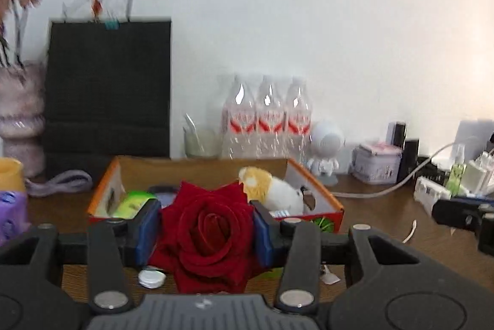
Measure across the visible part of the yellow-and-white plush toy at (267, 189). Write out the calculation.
Physical size ≈ 11.8 cm
Edge pixels: (238, 175), (303, 208)
Apparent size = √((303 − 238)² + (208 − 175)²) = 73 px
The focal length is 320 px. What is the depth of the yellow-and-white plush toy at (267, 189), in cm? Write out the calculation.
Distance from the camera = focal length × physical size / apparent size = 320 × 11.8 / 73 = 51.7 cm
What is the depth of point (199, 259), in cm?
12.2
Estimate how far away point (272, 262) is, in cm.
10.1
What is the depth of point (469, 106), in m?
0.74
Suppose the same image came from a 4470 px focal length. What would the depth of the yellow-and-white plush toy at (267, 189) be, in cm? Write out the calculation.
Distance from the camera = focal length × physical size / apparent size = 4470 × 11.8 / 73 = 722.5 cm
